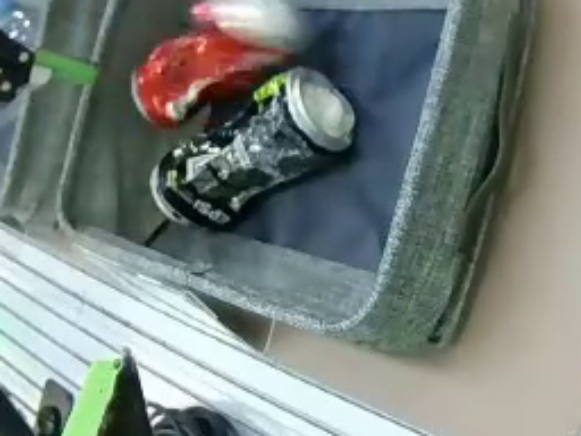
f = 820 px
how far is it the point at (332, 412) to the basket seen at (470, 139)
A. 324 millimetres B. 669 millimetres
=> A
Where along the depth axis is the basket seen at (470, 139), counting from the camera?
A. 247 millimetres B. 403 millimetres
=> B
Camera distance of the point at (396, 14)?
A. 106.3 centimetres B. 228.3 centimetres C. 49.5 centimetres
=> C
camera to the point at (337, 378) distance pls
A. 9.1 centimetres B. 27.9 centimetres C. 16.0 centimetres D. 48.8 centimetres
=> D
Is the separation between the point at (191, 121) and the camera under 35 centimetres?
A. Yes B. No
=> B
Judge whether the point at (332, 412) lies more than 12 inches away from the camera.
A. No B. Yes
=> B
